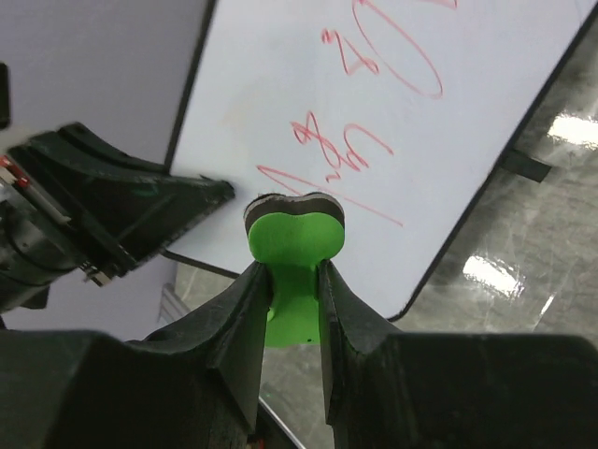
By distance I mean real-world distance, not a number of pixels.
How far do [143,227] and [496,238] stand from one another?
26.6 centimetres

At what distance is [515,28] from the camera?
21.9 centimetres

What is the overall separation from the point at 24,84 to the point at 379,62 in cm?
43.4

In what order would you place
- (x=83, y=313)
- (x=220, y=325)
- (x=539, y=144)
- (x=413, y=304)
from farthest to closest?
(x=83, y=313)
(x=413, y=304)
(x=539, y=144)
(x=220, y=325)

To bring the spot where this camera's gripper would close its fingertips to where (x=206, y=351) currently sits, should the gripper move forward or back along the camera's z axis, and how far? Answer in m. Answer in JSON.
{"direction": "back", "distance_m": 0.087}

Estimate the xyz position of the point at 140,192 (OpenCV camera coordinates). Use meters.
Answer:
(-0.107, -0.020, 0.236)

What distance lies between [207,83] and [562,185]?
0.251m

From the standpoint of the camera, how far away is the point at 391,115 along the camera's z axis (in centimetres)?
23.6

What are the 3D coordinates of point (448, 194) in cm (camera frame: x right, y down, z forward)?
(10.0, -2.0, 25.7)

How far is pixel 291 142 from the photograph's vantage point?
0.790 feet

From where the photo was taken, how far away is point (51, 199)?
0.214 metres

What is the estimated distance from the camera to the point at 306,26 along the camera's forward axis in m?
0.213

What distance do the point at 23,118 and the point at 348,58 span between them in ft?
1.415

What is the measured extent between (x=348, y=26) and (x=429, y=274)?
0.184m

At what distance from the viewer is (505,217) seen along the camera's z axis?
28.6 centimetres

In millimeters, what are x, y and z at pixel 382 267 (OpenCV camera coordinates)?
(58, 34, 281)

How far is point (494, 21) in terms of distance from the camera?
0.713 feet

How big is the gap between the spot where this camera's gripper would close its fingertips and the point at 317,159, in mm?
115

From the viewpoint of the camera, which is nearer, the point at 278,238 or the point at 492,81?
the point at 278,238

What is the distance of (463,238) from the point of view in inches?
12.20

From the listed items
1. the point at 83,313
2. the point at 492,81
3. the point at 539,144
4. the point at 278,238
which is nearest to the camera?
the point at 278,238

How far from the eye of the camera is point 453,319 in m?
0.325

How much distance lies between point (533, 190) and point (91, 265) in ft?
1.019

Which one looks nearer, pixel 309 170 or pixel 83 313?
pixel 309 170

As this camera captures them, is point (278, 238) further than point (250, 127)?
No

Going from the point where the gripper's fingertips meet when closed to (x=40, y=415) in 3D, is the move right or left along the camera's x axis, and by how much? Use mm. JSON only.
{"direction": "left", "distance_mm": 16}

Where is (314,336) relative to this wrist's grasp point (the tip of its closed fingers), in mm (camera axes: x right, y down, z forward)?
(9, 28, 2)
